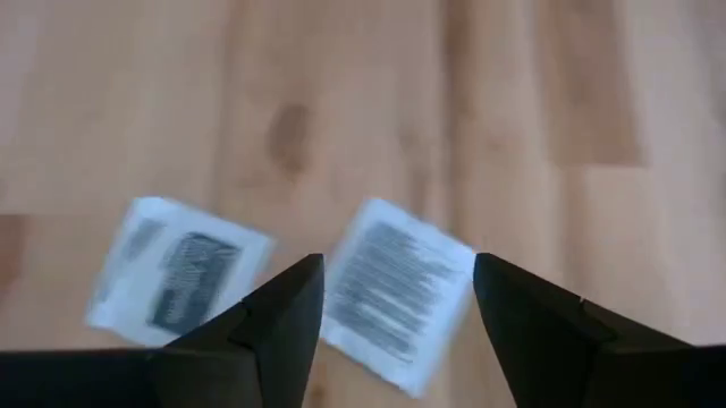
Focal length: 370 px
Distance from the jaw tips to the white printed packet seen at (399,268) along the approach axis in inches? Roughly is fine. Reply in plain English.
1 inch from the fingertips.
Does the direction the gripper faces take it within 2 inches of the white printed packet seen at (399,268)?
yes
